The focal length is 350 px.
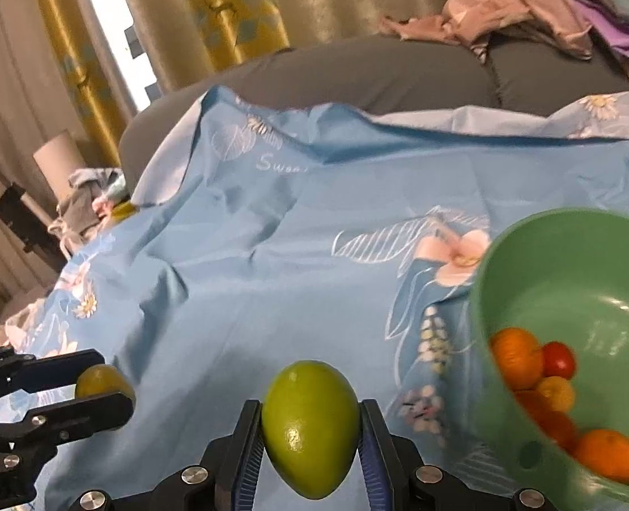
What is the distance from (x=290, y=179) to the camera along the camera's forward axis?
0.528m

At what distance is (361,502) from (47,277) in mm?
2013

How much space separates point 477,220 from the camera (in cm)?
32.4

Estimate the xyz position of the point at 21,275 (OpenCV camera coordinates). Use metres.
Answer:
(-1.750, 0.018, 1.552)

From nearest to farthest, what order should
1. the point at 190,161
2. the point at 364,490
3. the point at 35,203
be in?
the point at 364,490 → the point at 190,161 → the point at 35,203

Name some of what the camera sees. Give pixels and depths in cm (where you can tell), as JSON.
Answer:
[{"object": "brighter green egg-shaped fruit", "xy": [311, 428], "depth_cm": 9.0}, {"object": "floor lamp", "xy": [55, 164], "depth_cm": 93.8}, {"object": "green bowl", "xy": [613, 277]}]

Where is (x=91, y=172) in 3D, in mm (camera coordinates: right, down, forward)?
(-549, -233, 732)

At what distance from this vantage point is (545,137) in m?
0.430

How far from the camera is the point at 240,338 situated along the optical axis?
29.9cm

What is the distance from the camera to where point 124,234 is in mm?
559

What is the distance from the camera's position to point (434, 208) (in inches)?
14.79

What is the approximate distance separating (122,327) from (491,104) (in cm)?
61.0

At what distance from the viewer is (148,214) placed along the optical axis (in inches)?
23.66

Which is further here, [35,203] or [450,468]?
[35,203]

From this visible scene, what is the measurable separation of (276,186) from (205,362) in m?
0.286

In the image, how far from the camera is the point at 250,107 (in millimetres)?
532

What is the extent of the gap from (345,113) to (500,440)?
49.9 centimetres

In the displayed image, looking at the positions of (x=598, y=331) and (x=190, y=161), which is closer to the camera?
(x=598, y=331)
